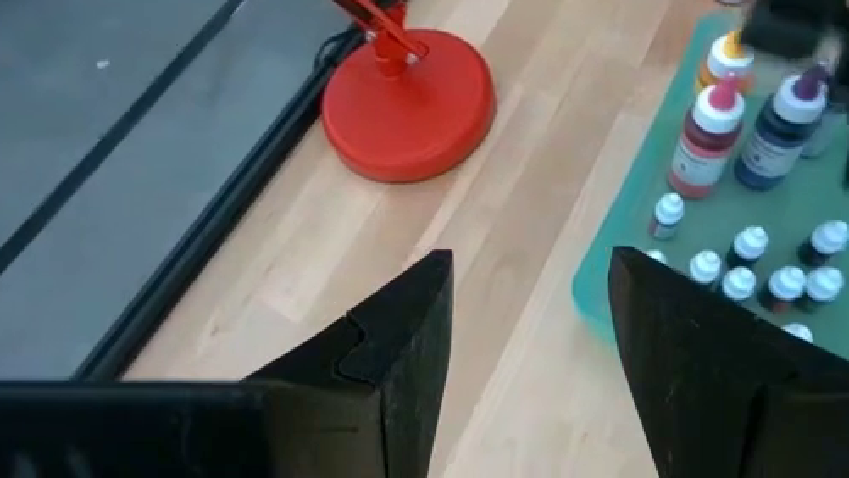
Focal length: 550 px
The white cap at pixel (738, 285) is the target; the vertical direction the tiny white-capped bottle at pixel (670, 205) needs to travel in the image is down.
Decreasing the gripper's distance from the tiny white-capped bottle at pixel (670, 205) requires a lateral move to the right.
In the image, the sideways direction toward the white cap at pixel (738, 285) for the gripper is right.
